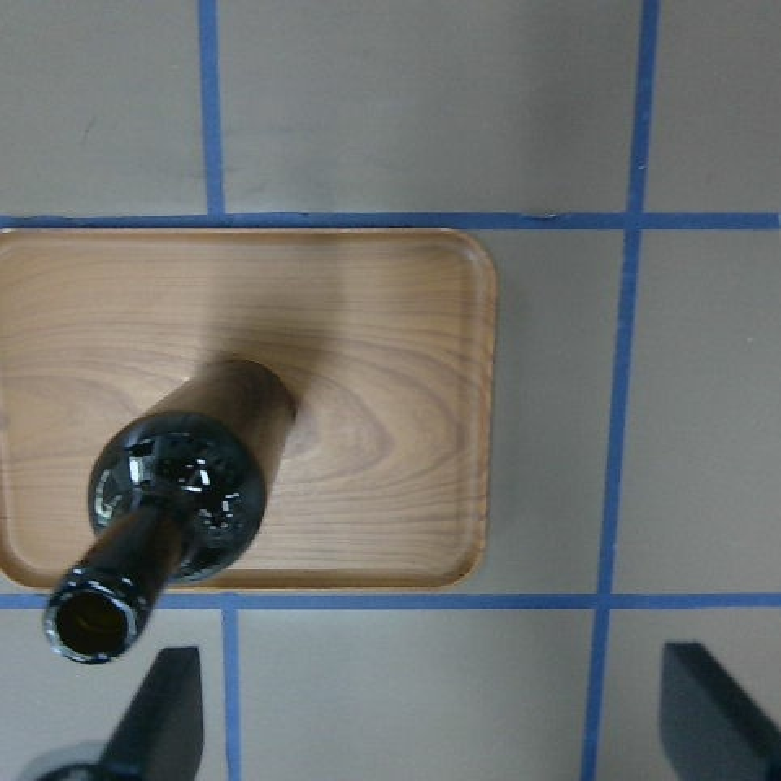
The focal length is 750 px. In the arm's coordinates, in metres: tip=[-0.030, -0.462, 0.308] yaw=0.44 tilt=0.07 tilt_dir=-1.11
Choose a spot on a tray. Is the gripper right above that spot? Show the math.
Tray: at (90, 321)
Where the gripper would land: (386, 397)
Gap right in the image: about -0.181 m
Gap up in the image: about 0.049 m
Image right, in the arm's axes = (cos(yaw), sin(yaw)) = (cos(0.44), sin(0.44)) = (0.905, 0.426)
Image up, in the arm's axes = (-sin(yaw), cos(yaw)) = (-0.426, 0.905)
Move = gap right * image right + gap up * image up = -0.181 * (0.905, 0.426) + 0.049 * (-0.426, 0.905) = (-0.185, -0.033) m
Goal = tip + move = (-0.030, -0.462) + (-0.185, -0.033) = (-0.215, -0.495) m
Length of the move = sqrt((-0.185)^2 + (-0.033)^2) = 0.188 m
Lined up (within 0.02 m)? 0.188 >= 0.02, so no
